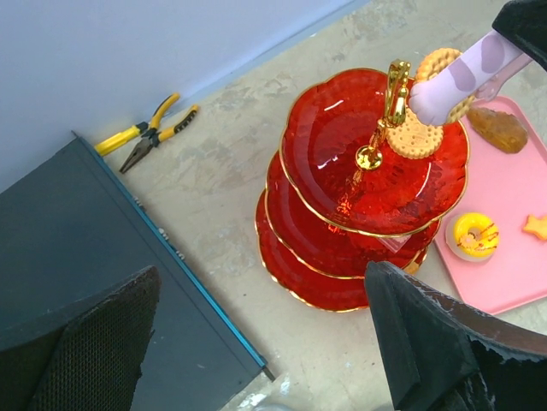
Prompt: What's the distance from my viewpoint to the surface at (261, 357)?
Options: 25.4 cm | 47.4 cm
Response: 47.4 cm

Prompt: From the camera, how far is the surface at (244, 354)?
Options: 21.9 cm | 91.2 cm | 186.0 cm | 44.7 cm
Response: 44.7 cm

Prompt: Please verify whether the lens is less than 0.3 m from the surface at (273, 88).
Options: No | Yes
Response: No

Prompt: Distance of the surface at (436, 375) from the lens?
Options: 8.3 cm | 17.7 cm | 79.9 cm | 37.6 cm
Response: 8.3 cm

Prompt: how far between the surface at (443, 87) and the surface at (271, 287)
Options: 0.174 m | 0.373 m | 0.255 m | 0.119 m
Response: 0.373 m

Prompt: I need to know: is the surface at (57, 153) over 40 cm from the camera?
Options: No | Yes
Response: Yes

